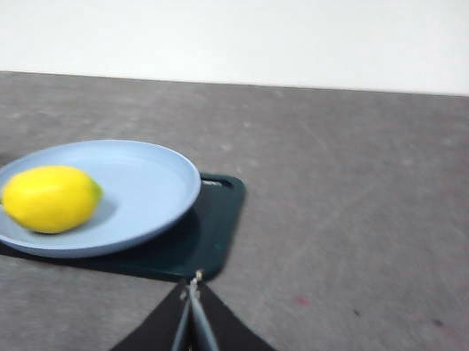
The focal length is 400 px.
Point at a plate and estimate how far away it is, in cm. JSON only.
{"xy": [151, 184], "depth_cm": 41.1}
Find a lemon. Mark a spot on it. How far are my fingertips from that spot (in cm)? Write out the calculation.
Where the fingertips would meet: pixel (194, 308), depth ≈ 12.3 cm
Lemon: pixel (50, 199), depth ≈ 32.0 cm
Forward = object depth - fingertip depth = 32.0 - 12.3 = 19.7 cm
Right of the fingertips ≈ -11.3 cm
Down from the fingertips ≈ -4.0 cm
Total distance = sqrt(forward^2 + right^2 + down^2) = sqrt(19.7^2 + (-11.3)^2 + (-4.0)^2) = 23.1 cm
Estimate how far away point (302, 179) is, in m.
0.439
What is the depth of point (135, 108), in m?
0.639
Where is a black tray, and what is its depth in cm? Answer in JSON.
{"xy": [196, 244], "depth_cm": 34.0}
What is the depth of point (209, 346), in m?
0.093
